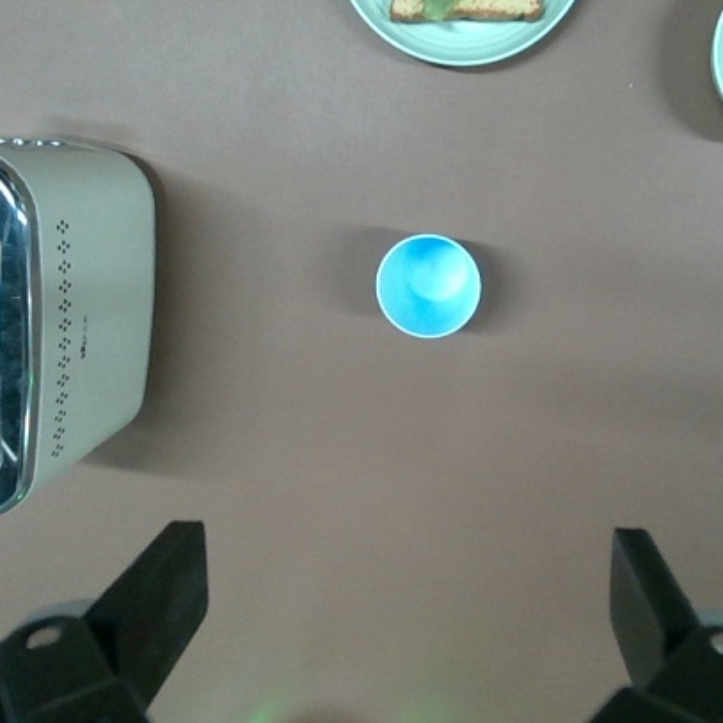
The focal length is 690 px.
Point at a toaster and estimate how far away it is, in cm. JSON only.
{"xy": [18, 238], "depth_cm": 41.4}
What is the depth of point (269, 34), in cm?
55.3
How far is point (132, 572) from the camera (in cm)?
12.6
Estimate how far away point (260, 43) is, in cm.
55.5
